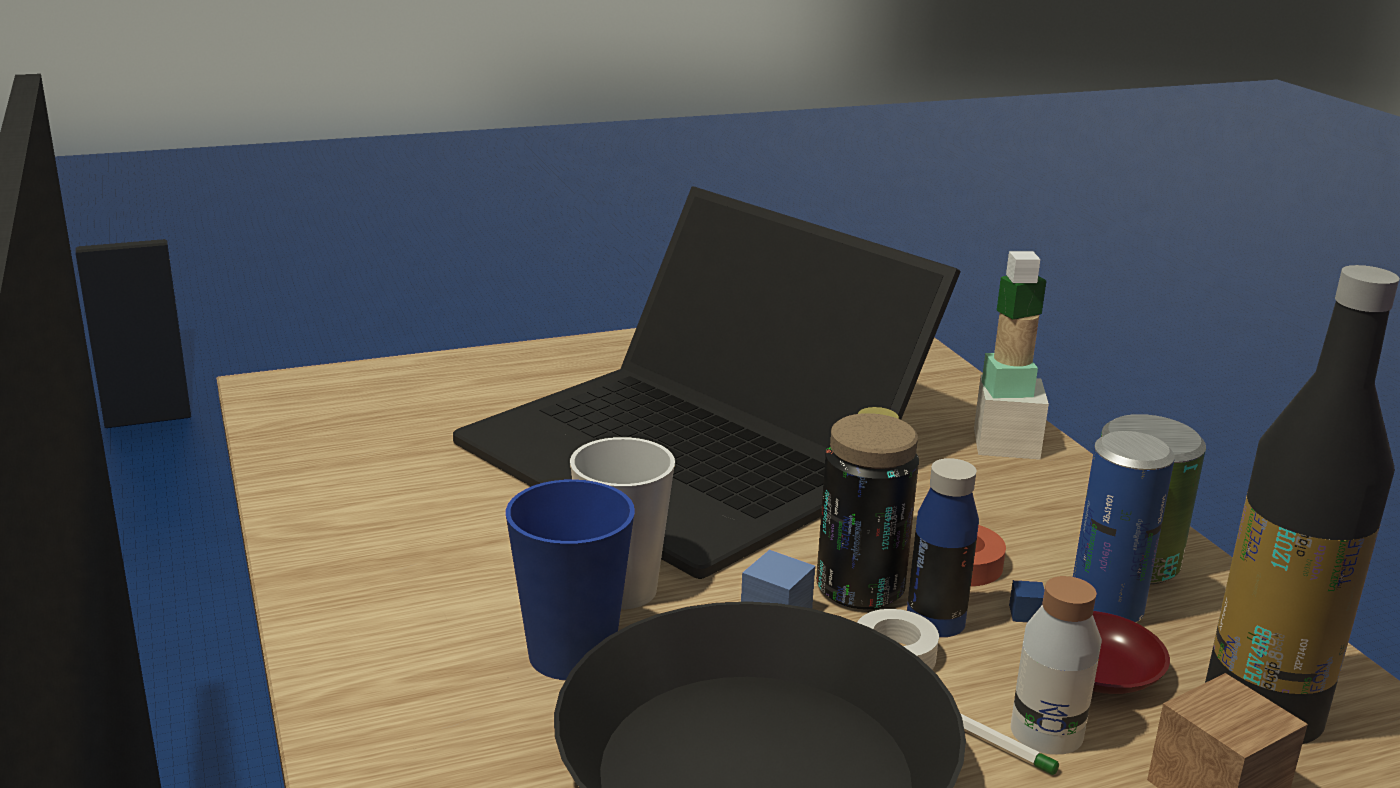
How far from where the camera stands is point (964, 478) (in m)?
0.93

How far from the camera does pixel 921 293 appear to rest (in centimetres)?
116.2

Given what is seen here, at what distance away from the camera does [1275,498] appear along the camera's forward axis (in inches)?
32.47

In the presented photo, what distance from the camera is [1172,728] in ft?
2.68

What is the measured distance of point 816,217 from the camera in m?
4.40

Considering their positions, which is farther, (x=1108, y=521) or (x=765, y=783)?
(x=1108, y=521)

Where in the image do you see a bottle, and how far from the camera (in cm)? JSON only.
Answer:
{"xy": [945, 547], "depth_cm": 94.3}

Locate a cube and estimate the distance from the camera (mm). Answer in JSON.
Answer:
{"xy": [1011, 424], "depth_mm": 1214}

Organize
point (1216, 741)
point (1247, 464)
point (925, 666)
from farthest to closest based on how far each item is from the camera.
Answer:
point (1247, 464), point (925, 666), point (1216, 741)

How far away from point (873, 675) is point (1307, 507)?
28.0 cm

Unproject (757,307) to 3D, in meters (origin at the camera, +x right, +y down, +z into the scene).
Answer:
(0.052, -0.078, 1.262)

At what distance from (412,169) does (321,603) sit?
394.0cm

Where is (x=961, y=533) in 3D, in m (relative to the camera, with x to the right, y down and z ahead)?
(0.176, 0.094, 0.939)

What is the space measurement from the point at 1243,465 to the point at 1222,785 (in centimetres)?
230.3

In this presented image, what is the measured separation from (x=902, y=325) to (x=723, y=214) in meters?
0.23

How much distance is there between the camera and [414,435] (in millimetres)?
1231

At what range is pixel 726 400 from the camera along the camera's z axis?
1263mm

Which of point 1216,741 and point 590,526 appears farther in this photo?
point 590,526

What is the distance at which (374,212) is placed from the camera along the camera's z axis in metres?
4.31
